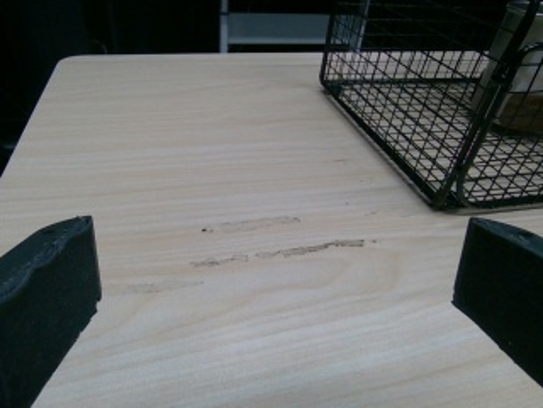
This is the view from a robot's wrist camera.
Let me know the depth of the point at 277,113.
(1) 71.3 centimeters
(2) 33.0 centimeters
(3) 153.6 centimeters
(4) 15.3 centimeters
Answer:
2
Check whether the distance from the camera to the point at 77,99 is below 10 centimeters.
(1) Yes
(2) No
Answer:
2
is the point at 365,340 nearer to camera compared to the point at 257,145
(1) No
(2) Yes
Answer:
2
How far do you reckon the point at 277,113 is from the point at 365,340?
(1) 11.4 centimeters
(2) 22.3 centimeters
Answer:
2
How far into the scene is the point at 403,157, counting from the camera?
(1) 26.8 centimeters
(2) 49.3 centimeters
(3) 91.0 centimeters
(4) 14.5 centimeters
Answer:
1
